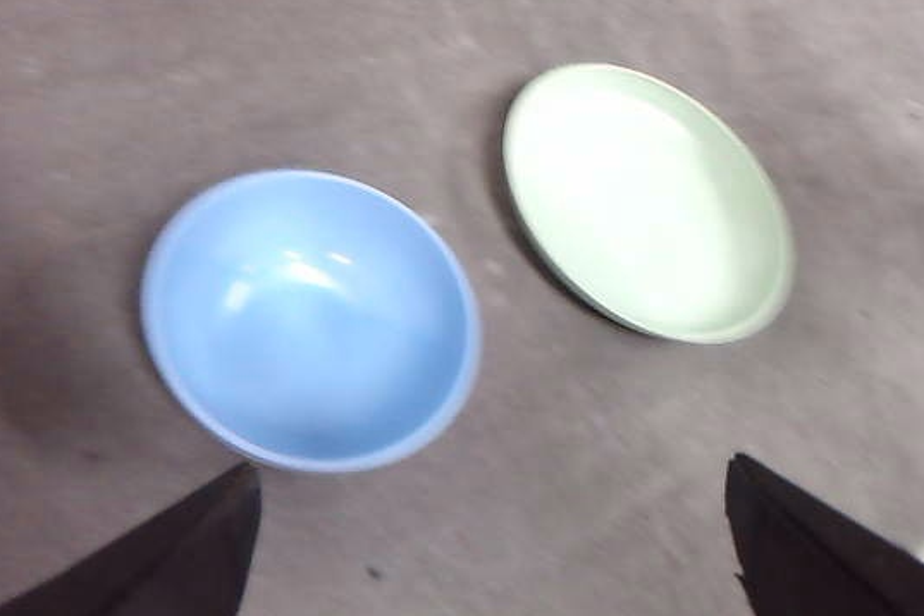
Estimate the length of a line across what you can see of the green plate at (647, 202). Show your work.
True span: about 21.0 cm
Edges: (511, 104), (781, 307)
Apparent span = sqrt((781 - 511)^2 + (307 - 104)^2) = 338 px
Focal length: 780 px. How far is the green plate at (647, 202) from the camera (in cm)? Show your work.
Distance = focal length * true span / apparent span = 780 * 21.0 / 338 = 48.5 cm
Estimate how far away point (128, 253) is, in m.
0.362
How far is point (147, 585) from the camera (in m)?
0.089
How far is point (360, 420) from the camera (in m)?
0.352
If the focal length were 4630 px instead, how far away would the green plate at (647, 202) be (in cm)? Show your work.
Distance = focal length * true span / apparent span = 4630 * 21.0 / 338 = 287.7 cm
